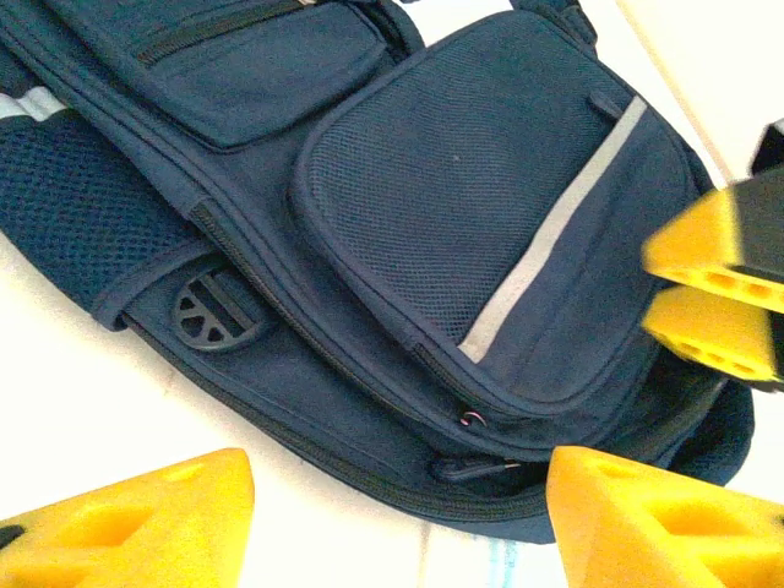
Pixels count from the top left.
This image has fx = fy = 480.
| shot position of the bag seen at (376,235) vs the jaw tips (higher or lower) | higher |
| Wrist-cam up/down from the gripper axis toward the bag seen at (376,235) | up |
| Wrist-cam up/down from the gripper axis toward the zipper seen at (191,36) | up |
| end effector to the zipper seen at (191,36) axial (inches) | 5.3 |
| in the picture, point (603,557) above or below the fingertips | below |
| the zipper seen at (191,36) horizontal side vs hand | left |
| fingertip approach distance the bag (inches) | 3.9 |
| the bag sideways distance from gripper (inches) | 0.3 left |
